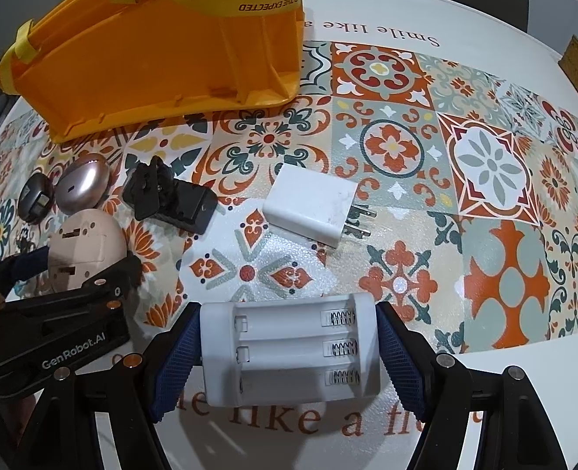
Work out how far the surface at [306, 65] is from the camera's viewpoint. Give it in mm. Looks like 222 mm.
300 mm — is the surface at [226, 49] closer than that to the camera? yes
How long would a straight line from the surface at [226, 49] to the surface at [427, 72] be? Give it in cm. Straight line: 20.3 cm.
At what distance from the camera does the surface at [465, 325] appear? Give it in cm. I'd say 13.7 cm.
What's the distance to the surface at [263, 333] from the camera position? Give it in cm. The depth is 10.9 cm.
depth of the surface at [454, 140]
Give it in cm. I'd say 18.2 cm.
